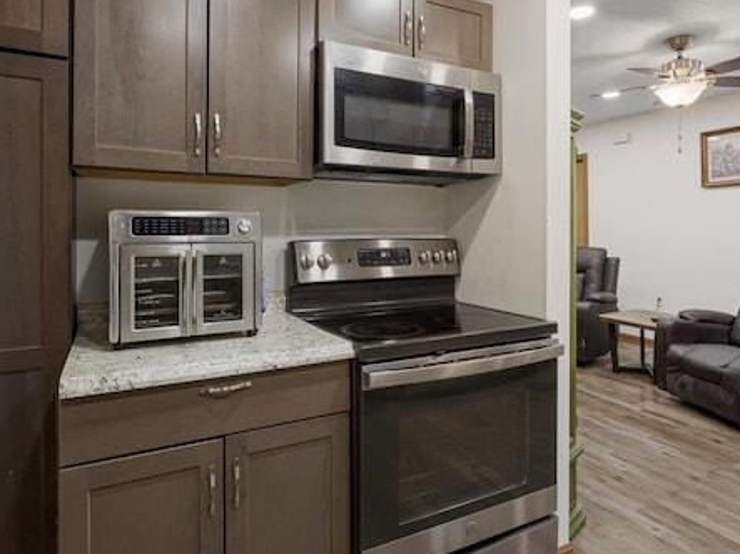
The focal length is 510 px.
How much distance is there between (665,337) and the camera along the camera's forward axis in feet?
12.5

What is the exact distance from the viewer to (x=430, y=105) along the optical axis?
1907 mm

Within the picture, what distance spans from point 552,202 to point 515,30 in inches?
28.3

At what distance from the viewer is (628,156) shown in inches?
217

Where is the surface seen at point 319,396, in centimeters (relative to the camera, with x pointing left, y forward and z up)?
(14, 146, -33)

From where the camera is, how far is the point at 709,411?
3458 mm

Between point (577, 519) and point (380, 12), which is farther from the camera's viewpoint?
point (577, 519)

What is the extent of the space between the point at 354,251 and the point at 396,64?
748mm

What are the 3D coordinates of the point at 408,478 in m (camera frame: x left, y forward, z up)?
(-0.12, 1.56, -0.60)

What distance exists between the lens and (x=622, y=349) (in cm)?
537

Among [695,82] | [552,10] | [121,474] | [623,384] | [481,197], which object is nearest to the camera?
[121,474]

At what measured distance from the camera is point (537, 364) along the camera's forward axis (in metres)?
1.77

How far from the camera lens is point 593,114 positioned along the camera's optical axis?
5.45 metres

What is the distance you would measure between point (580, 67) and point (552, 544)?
3.48 m

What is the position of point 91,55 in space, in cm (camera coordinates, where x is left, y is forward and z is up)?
(79, 143, 63)

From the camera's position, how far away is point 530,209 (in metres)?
1.91

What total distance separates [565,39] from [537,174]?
0.53 meters

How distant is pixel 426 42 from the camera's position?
76.8 inches

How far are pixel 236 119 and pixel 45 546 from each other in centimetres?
134

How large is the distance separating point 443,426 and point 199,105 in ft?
4.12

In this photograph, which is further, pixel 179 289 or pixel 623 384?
pixel 623 384

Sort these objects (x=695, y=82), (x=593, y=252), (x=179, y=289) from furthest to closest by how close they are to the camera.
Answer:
(x=593, y=252) > (x=695, y=82) > (x=179, y=289)

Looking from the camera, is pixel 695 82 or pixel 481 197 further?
pixel 695 82
